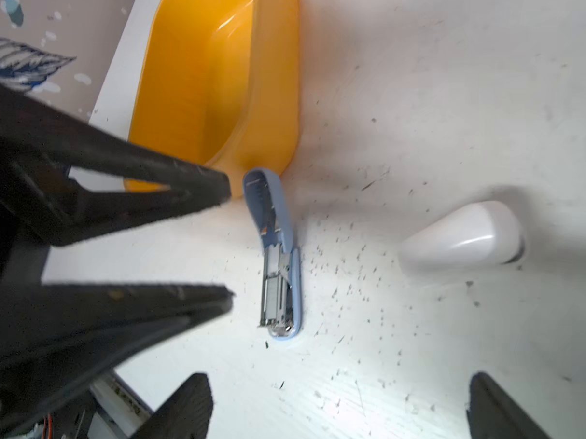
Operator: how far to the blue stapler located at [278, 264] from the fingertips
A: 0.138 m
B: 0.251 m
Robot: A
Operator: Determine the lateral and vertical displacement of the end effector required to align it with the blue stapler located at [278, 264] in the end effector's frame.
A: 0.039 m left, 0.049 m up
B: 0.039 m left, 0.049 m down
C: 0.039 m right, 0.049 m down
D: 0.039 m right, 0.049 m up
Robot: B
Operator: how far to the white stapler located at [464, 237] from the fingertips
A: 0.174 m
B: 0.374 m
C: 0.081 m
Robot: C
